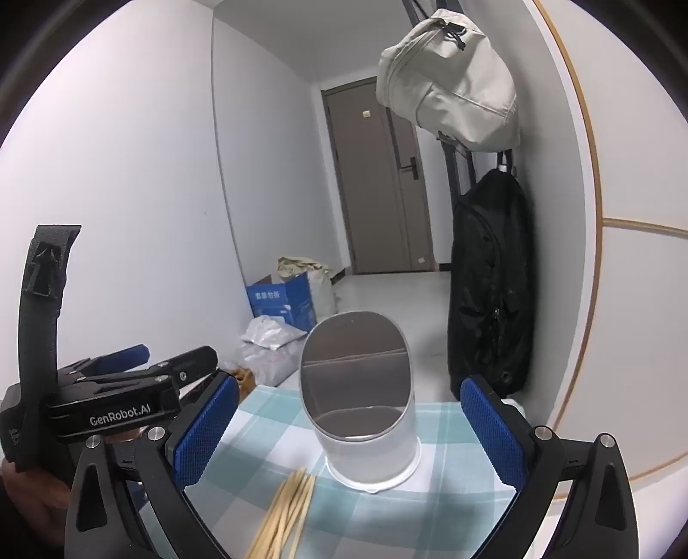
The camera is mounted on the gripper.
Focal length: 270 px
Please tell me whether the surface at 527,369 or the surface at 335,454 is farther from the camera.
The surface at 527,369

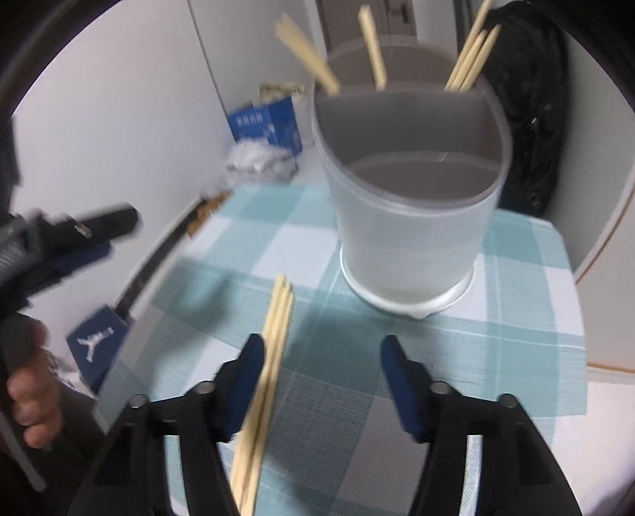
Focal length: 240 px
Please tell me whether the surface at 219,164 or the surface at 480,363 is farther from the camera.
The surface at 219,164

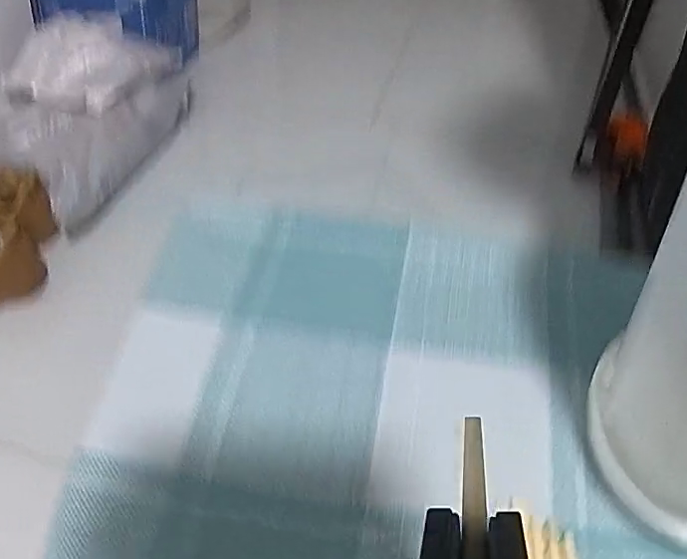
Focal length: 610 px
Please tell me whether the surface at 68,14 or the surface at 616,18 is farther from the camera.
The surface at 616,18

